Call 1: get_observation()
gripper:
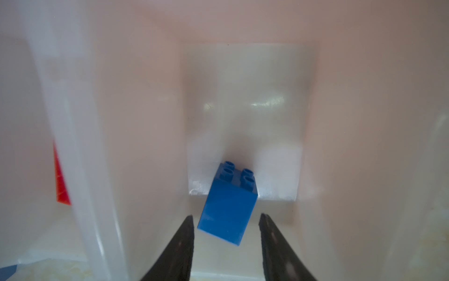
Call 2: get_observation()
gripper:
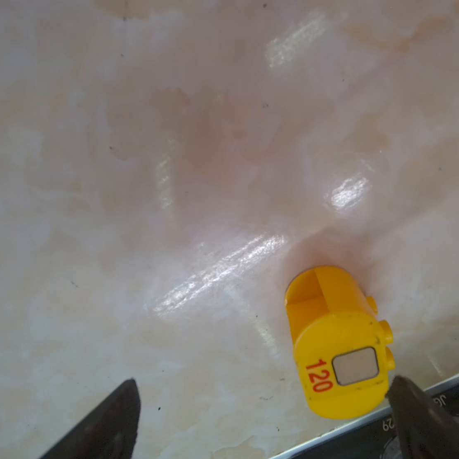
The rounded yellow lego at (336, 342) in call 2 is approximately 43mm in width.
